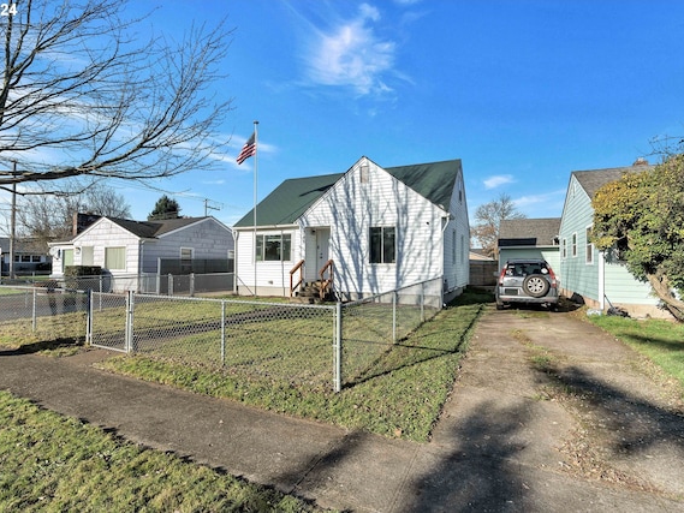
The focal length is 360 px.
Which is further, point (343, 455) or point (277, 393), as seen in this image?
point (277, 393)

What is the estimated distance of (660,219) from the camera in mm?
6418

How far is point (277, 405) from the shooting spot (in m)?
4.30

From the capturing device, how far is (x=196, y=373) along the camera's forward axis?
5461 millimetres

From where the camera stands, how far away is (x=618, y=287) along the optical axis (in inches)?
409

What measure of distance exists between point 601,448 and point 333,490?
260cm

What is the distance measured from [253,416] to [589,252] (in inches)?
501

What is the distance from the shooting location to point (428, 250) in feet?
41.4

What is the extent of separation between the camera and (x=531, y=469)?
301cm

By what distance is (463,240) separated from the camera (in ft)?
59.6

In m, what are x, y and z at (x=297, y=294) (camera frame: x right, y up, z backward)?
(-1.78, -1.55, -14.37)

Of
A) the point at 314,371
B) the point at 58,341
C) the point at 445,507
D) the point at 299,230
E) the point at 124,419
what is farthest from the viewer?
the point at 299,230

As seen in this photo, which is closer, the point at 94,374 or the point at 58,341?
the point at 94,374

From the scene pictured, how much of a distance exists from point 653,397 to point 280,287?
13054 millimetres

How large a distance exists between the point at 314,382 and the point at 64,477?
2.76 metres

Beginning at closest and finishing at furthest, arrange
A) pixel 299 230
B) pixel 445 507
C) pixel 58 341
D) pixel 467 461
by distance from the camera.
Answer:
pixel 445 507, pixel 467 461, pixel 58 341, pixel 299 230

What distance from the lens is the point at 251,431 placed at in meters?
3.69

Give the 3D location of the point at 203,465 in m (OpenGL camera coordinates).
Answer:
(-1.18, -1.78, -3.06)

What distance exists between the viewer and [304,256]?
14940mm

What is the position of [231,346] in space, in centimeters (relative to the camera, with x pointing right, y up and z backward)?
(-214, -175, -694)

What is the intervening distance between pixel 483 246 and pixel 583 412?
4632cm

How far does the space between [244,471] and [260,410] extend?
1.27 metres

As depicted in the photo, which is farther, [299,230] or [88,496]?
[299,230]
